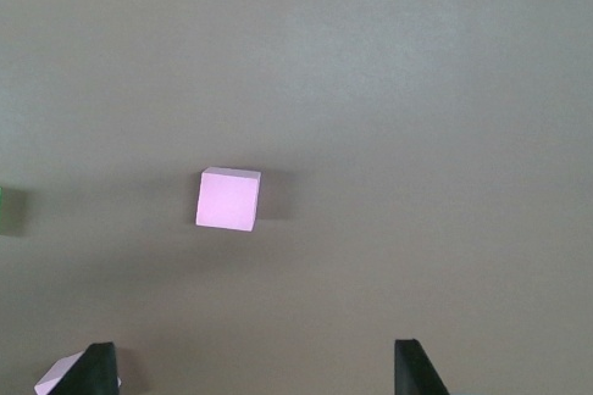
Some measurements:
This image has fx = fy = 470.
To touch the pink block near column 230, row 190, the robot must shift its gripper 49 millimeters left, 2 millimeters up and 351 millimeters forward.
